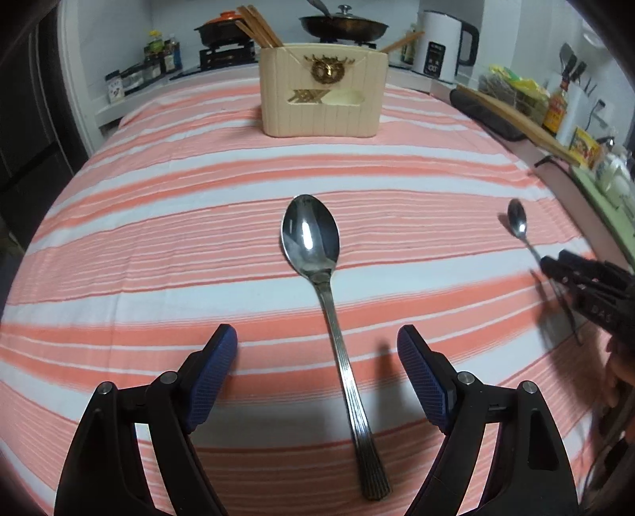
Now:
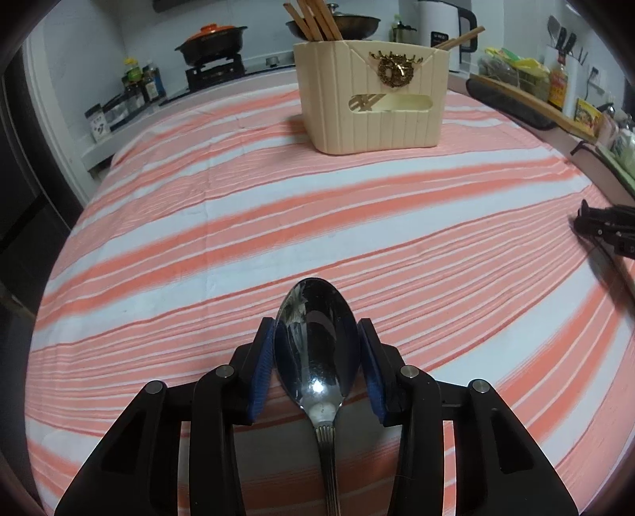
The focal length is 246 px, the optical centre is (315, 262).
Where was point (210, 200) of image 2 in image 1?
[174, 160]
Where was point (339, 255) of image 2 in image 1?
[231, 200]
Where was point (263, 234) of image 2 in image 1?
[194, 184]
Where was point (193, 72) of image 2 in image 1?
[207, 52]
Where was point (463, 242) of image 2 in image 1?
[333, 204]
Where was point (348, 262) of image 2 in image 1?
[234, 205]
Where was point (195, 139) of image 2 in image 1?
[186, 114]
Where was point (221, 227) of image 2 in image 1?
[173, 178]
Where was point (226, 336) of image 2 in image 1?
[148, 238]
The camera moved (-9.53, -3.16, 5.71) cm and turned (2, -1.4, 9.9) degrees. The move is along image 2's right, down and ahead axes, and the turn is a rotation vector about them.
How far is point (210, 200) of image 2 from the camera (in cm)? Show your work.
Match in image 1: (174, 160)
Lens distortion: too large to triangulate
Depth by eye ≈ 21.2 cm
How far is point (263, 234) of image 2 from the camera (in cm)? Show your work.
Match in image 1: (194, 184)
Lens distortion: too large to triangulate
Depth by eye ≈ 17.6 cm
